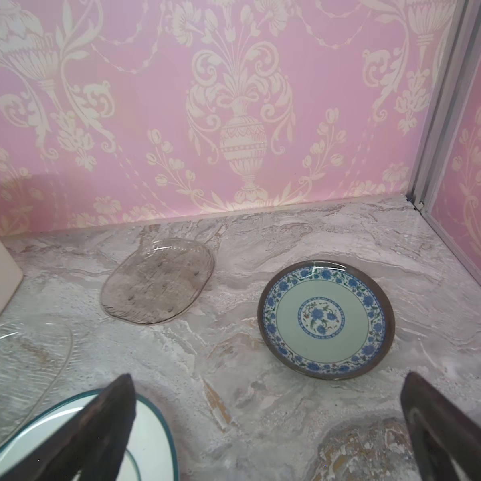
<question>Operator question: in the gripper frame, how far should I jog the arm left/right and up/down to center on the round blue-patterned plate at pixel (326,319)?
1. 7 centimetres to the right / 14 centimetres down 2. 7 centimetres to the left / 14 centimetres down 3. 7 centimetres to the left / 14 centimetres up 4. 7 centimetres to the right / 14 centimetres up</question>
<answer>1</answer>
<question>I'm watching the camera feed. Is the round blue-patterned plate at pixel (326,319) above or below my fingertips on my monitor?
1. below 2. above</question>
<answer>2</answer>
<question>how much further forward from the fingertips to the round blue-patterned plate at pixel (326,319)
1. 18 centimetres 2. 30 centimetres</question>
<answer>1</answer>
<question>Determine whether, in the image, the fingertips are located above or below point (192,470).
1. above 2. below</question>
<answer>1</answer>
